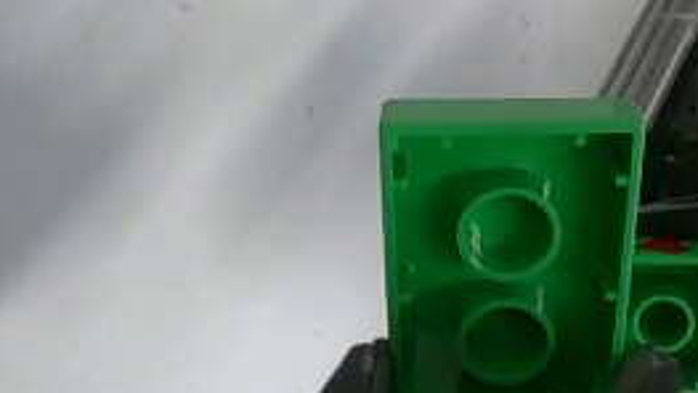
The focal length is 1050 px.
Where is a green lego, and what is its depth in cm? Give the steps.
Position in the image: (510, 195)
Opposite edges: (390, 317), (624, 314)
Apparent span = sqrt((624 - 390)^2 + (317 - 314)^2) = 234 px
Physical span: about 3.0 cm
Depth = focal length * physical span / apparent span = 1050 * 3.0 / 234 = 13.5 cm
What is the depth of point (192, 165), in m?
0.31
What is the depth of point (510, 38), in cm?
45.1
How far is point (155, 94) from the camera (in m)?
0.29
